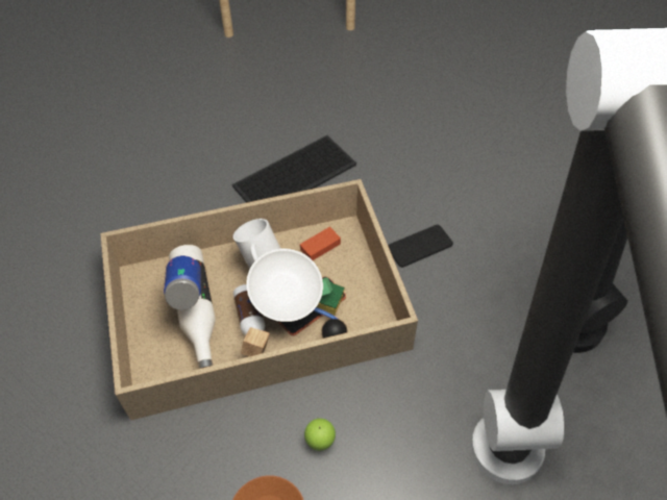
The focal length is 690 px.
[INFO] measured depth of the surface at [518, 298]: 1.56 meters
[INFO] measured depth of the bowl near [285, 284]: 1.48 meters
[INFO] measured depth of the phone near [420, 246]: 1.64 meters
